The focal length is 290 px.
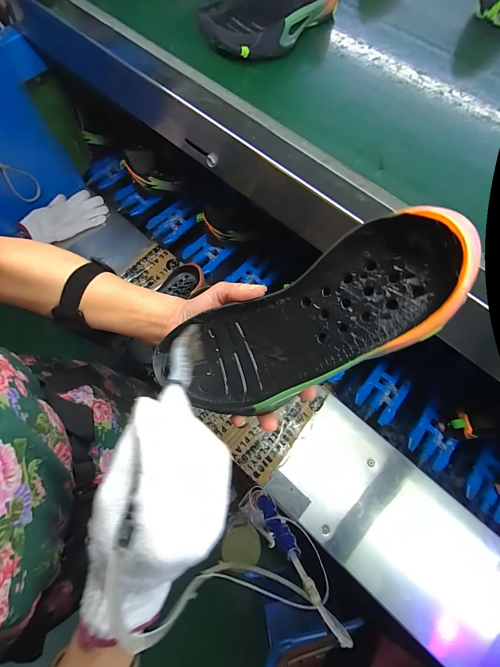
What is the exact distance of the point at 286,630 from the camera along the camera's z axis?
71.0 cm

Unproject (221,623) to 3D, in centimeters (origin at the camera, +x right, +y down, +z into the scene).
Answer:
(-12.3, 125.6, 123.7)

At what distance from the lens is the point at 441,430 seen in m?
0.613

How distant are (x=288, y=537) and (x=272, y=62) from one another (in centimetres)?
67.7

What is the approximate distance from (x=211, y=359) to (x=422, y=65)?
0.568 m

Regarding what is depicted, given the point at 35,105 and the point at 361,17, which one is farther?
the point at 35,105

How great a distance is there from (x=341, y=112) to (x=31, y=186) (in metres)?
0.720

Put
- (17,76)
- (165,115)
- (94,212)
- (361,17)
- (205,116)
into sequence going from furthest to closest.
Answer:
1. (94,212)
2. (17,76)
3. (361,17)
4. (165,115)
5. (205,116)

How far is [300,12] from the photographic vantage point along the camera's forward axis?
375 millimetres

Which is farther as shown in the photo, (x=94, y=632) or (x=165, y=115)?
(x=165, y=115)

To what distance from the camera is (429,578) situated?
123.0cm

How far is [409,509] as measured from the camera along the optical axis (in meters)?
1.529

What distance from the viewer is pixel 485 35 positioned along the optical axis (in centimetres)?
42.8

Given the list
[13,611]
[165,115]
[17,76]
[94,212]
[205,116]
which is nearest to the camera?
[13,611]

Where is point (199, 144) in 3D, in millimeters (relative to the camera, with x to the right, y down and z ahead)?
(-70, -261, 395)

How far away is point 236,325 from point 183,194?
673mm

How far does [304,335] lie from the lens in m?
0.219

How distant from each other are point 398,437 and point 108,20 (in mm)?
1046

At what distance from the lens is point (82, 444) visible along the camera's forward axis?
320 millimetres

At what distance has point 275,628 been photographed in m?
0.729

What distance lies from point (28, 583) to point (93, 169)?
0.960 m

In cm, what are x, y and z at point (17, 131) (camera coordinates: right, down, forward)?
(-52.3, -45.4, 64.3)
